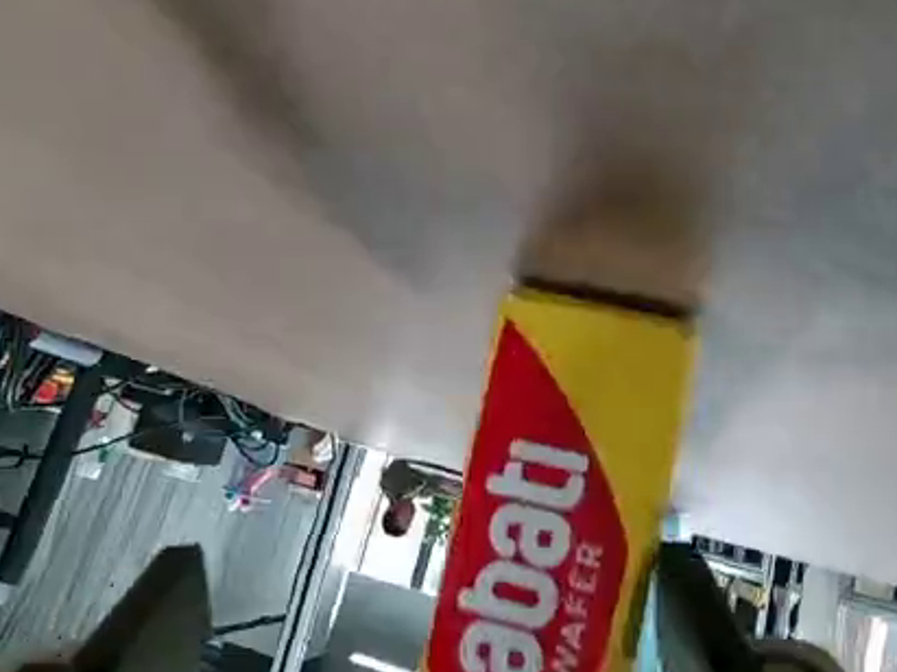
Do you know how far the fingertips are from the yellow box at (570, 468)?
about 36 millimeters
